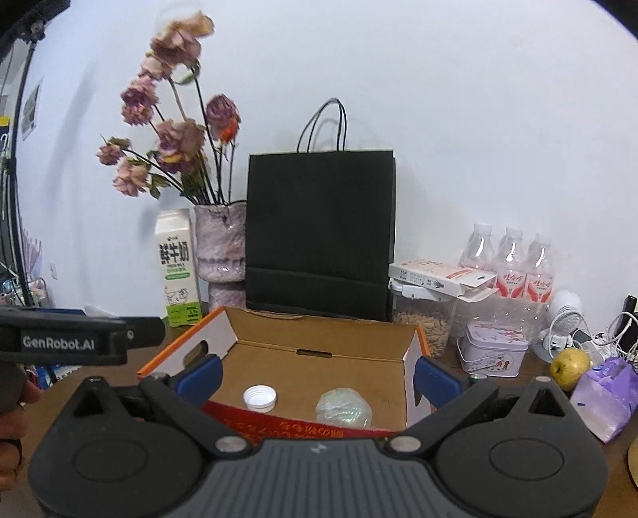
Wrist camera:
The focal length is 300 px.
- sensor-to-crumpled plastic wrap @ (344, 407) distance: 28.4 cm
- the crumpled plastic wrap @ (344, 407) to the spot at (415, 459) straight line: 24.9 cm
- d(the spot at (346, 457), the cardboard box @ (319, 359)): 42.5 cm
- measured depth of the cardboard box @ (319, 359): 46.9 cm
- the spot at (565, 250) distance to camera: 42.1 cm
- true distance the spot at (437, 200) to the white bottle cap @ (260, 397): 43.4 cm
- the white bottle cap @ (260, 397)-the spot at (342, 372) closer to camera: the white bottle cap @ (260, 397)
